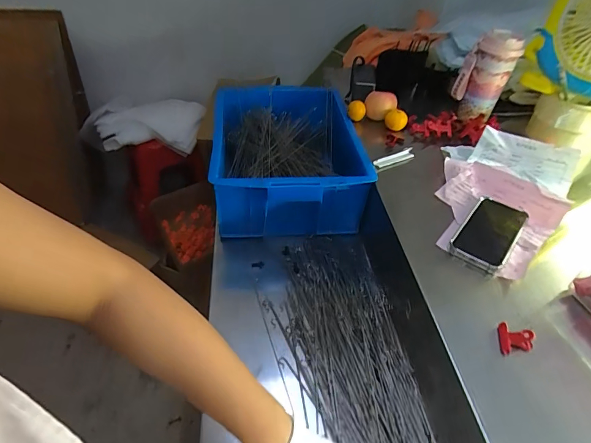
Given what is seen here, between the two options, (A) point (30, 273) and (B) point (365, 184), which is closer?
(A) point (30, 273)

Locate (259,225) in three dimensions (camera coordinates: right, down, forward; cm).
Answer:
(-7.1, 0.8, 76.0)

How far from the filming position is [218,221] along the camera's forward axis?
754mm

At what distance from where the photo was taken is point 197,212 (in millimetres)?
1734

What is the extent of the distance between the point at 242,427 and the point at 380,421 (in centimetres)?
26.7

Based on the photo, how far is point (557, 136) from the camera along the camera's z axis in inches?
33.73

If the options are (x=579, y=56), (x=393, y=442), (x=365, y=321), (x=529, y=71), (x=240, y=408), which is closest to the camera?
(x=240, y=408)

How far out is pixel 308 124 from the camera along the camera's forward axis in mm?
945

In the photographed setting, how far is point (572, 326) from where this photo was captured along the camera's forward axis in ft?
1.829

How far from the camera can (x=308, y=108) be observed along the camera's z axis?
971 mm

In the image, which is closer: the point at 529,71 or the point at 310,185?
the point at 310,185

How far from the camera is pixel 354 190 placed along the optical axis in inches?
28.54

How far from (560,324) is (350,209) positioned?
37.4cm

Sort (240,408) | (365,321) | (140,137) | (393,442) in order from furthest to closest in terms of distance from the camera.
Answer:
1. (140,137)
2. (365,321)
3. (393,442)
4. (240,408)

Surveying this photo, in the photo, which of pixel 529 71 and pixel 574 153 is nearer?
pixel 574 153

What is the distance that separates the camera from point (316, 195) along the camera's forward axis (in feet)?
2.330

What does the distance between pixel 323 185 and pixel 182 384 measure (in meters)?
0.442

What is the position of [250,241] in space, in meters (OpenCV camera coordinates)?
(-0.092, 0.041, 0.786)

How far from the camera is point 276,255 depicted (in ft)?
2.444

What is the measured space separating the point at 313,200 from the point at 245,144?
266 millimetres

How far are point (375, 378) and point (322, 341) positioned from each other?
97 mm

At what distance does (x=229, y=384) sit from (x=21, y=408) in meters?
0.182

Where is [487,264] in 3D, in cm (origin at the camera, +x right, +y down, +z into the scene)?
(27.4, 6.1, 56.4)
